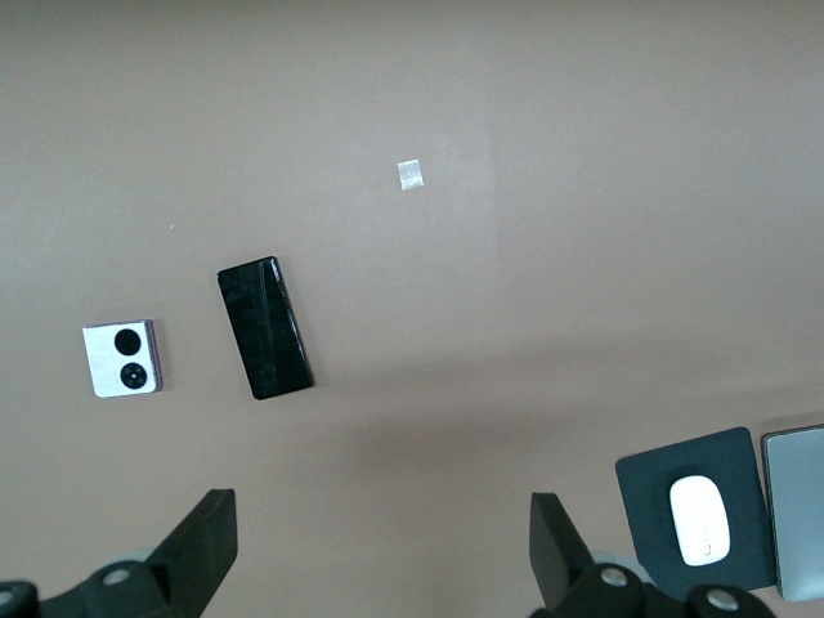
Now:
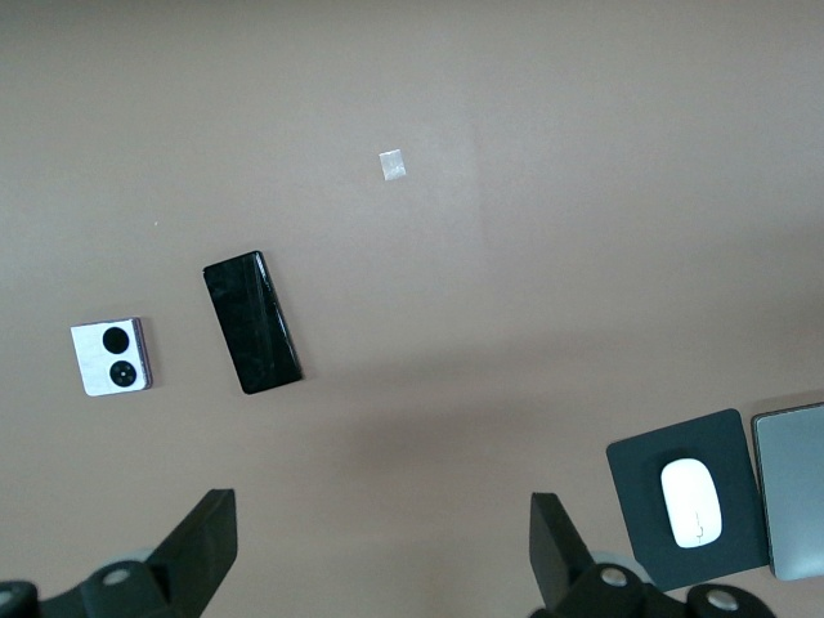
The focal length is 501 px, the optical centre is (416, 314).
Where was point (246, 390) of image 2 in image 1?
[256, 396]
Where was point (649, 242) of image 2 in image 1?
[663, 259]
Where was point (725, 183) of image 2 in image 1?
[740, 202]
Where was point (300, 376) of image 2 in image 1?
[311, 383]
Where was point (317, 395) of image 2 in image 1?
[327, 402]
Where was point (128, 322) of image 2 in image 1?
[140, 324]
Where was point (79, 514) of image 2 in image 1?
[83, 516]
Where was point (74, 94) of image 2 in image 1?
[94, 96]
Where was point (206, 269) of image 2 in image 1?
[220, 273]
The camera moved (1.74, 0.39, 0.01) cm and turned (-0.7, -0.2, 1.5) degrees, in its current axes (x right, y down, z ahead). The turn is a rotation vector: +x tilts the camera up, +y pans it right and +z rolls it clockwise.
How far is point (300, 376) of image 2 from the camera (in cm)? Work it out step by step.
Same point in image 1: (311, 383)
Lens distortion: small
With the camera's turn undone = (311, 383) rotated by (0.7, 0.2, -1.5) degrees = (315, 379)
Parallax in x = 315 − 300 = 15 px
Pixels from centre = 315 − 416 = -101 px
Depth = (focal length × move right − pixels from centre × move ahead) ÷ parallax = (501 × 1.74 − (-101) × 0.01) ÷ 15 = (871.74 − (-1.01)) ÷ 15 = 872.75 ÷ 15 = 58.2 cm
